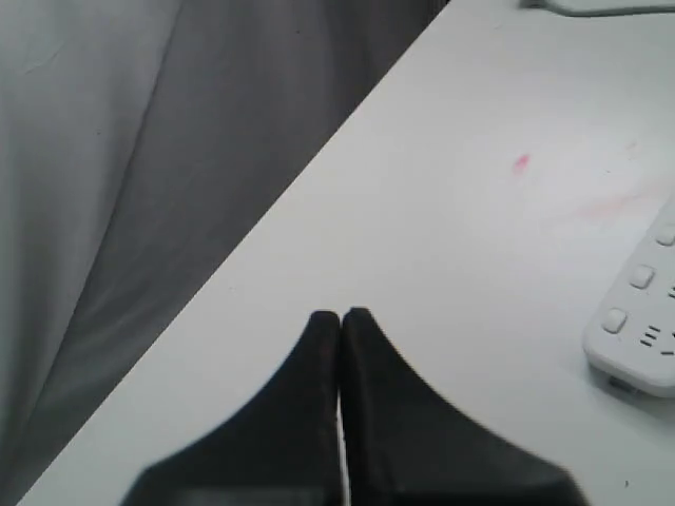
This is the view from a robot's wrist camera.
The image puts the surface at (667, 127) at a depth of 497 millimetres.
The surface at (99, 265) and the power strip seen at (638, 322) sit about 960 millimetres from each other.
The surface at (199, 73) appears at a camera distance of 1067 millimetres.
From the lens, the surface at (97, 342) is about 1057 millimetres away.
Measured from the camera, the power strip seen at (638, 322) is 384 millimetres away.
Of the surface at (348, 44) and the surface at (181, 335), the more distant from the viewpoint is the surface at (348, 44).
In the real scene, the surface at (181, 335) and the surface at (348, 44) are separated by 791 millimetres, point to point.
